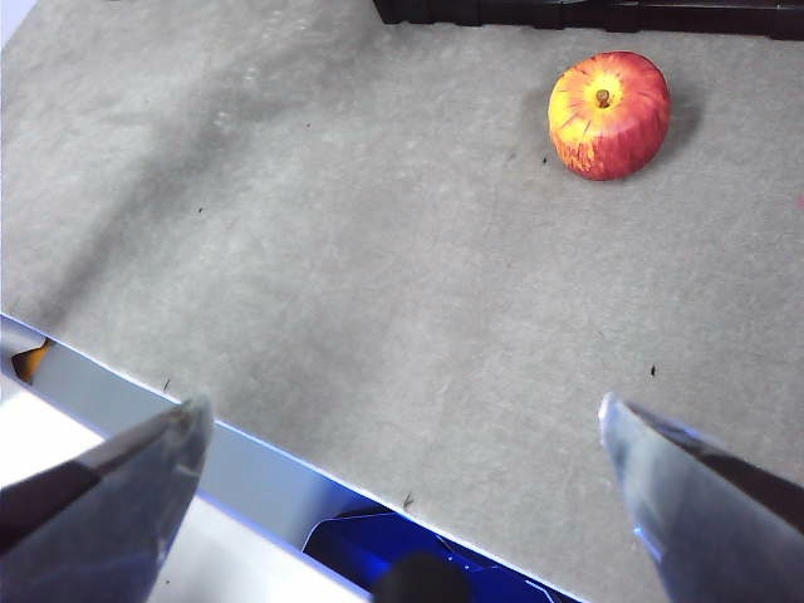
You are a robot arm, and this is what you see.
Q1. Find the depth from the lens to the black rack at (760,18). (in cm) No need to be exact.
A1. 37cm, roughly.

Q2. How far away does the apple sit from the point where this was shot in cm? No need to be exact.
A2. I'd estimate 33cm.

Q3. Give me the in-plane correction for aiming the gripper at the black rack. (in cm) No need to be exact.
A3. The move is 23cm right and 11cm up.

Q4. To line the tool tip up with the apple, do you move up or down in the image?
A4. It has to go up to point at the apple.

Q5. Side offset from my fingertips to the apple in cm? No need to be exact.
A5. 12cm right.

